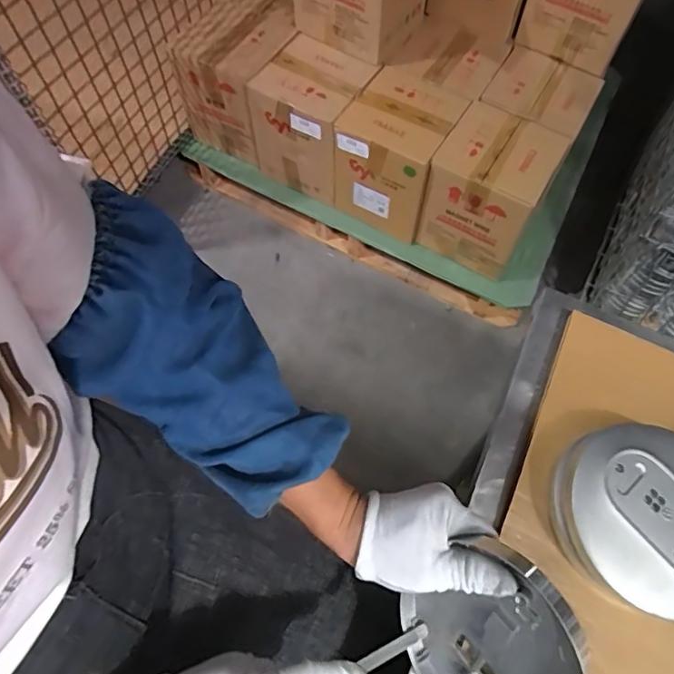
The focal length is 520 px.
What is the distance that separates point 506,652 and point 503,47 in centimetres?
120.1

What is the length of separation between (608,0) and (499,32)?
22.8 cm

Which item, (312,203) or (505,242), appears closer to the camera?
(505,242)

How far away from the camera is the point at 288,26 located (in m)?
1.153

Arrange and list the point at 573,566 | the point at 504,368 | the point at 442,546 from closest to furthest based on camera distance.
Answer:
the point at 442,546, the point at 573,566, the point at 504,368

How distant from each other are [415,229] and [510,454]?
0.804 m

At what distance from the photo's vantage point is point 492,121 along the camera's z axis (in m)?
1.060

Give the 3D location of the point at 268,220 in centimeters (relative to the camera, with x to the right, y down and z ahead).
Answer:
(-18.0, -30.9, 136.8)

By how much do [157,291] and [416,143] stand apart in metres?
0.850

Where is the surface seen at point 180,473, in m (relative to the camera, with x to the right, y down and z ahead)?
(-0.123, 0.107, 0.426)

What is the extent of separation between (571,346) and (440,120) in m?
0.726

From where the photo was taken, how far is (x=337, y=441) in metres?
0.368

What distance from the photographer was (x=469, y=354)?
3.980ft

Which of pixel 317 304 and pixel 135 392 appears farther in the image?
pixel 317 304

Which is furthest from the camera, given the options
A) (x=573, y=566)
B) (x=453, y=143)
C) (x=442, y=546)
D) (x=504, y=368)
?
(x=504, y=368)

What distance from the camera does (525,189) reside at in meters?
0.973

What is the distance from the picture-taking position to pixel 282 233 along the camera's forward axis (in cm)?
131.3

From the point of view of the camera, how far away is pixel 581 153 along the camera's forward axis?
1.361 m

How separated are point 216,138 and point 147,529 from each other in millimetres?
1117

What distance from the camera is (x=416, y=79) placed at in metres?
1.080

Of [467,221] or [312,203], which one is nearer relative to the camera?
[467,221]

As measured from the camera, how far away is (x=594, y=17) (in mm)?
1029

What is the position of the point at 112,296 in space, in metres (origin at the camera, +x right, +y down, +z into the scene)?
(-0.117, -0.022, 0.281)
